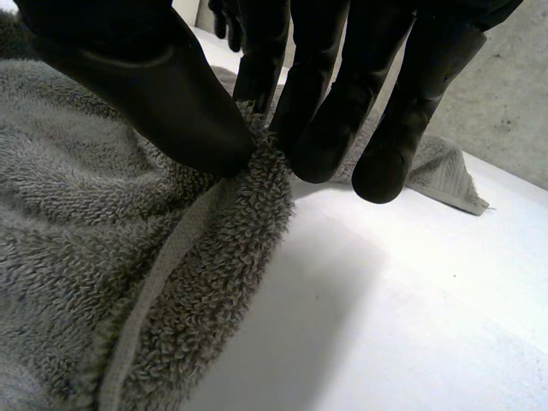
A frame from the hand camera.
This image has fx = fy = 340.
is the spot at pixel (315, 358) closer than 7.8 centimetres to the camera no
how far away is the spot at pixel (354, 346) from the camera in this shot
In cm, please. 14.4
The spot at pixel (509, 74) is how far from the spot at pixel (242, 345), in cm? 68.8
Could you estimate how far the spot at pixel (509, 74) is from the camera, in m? 0.587
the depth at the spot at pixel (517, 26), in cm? 56.4
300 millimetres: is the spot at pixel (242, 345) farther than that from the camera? no
